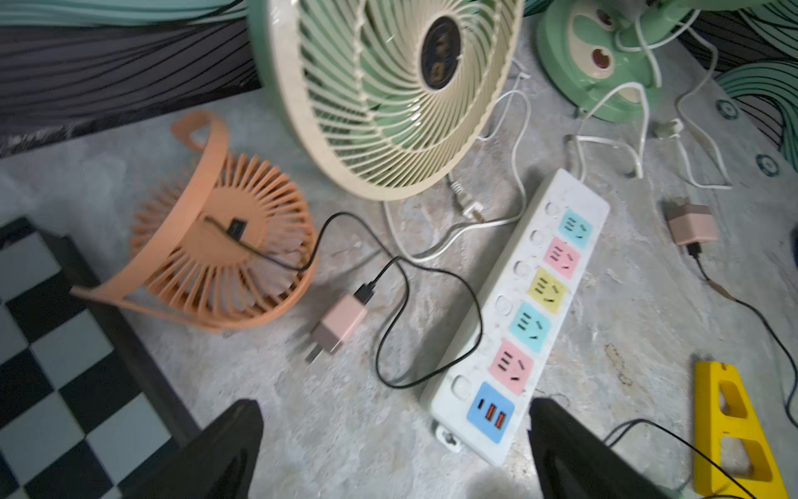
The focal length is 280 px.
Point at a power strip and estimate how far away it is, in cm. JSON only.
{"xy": [478, 399], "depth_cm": 23.6}
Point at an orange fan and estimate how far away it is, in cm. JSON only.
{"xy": [217, 288], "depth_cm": 19.6}
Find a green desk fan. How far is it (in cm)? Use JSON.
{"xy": [583, 35], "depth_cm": 40.2}
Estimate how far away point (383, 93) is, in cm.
20.4
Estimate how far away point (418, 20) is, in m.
0.187
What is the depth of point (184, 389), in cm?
22.5
